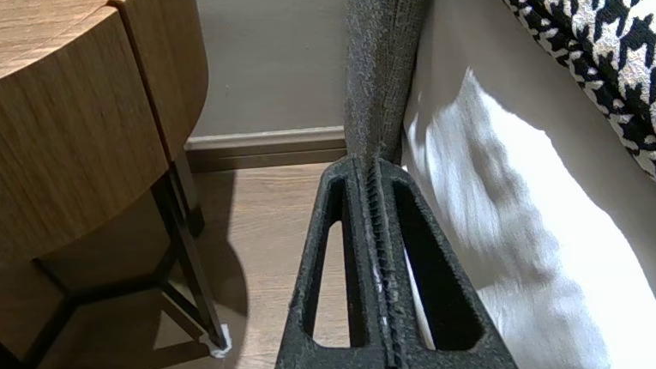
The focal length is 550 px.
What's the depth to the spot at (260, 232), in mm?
Depth: 962 mm.
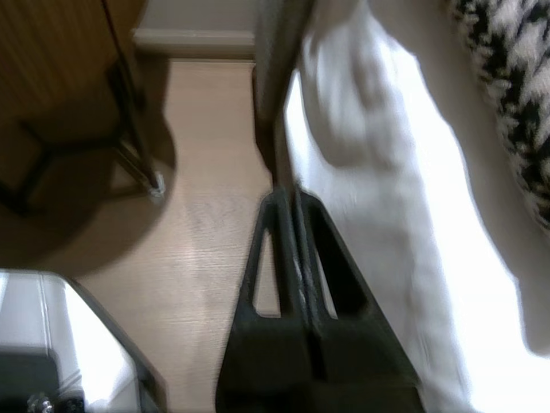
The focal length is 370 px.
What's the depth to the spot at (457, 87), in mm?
Depth: 245 mm.
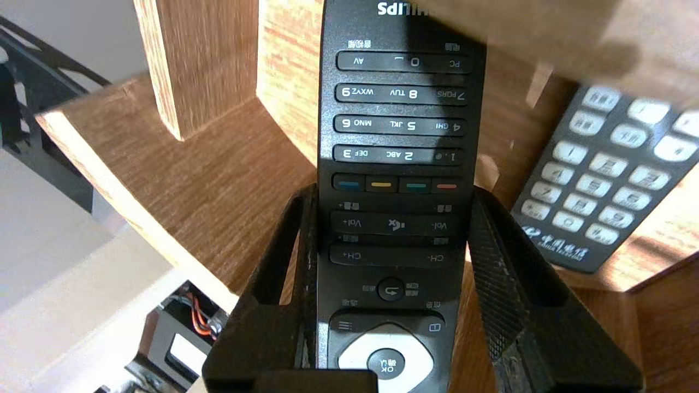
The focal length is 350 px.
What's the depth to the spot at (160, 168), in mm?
Depth: 182 mm.
